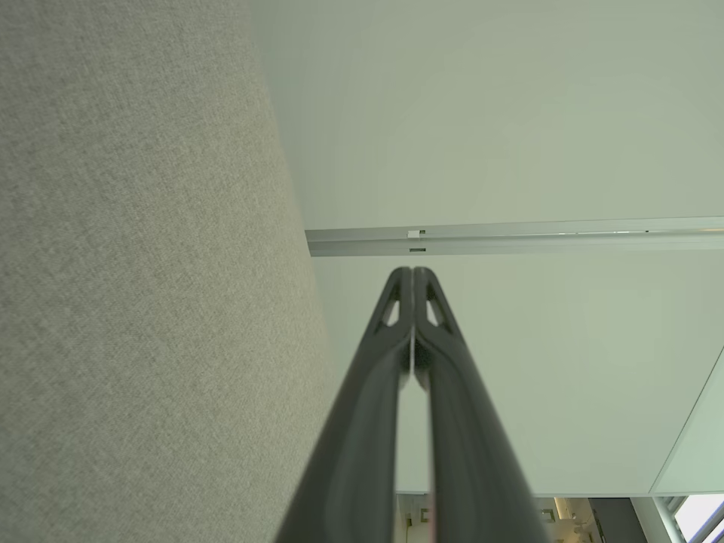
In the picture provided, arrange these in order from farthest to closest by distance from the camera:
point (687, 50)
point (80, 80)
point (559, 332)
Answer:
point (559, 332) > point (687, 50) > point (80, 80)

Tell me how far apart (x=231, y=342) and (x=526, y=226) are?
2.046ft

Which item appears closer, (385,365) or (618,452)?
(385,365)

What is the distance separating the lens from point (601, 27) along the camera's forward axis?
0.501m

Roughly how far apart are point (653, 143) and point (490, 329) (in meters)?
0.507

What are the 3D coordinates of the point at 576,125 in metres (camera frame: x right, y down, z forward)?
(0.371, -0.253, 0.586)

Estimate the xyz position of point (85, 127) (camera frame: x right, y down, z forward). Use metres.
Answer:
(-0.118, -0.062, 0.161)

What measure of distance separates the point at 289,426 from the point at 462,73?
0.571 m

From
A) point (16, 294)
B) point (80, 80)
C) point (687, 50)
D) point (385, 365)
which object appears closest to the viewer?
point (385, 365)

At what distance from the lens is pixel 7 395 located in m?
0.135

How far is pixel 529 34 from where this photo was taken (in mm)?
527

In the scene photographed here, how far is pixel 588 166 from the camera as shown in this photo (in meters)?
0.619

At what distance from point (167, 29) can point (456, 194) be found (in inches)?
22.37

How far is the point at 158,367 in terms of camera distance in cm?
20.3

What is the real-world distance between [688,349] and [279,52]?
1.110 metres

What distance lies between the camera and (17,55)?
0.134 metres

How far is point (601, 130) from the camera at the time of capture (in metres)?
0.582

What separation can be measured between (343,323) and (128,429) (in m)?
0.748

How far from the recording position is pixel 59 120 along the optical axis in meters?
0.150

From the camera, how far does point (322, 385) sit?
18.90 inches

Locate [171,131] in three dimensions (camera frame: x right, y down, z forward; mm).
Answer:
(-107, -80, 212)

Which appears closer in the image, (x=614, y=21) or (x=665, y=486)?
(x=614, y=21)
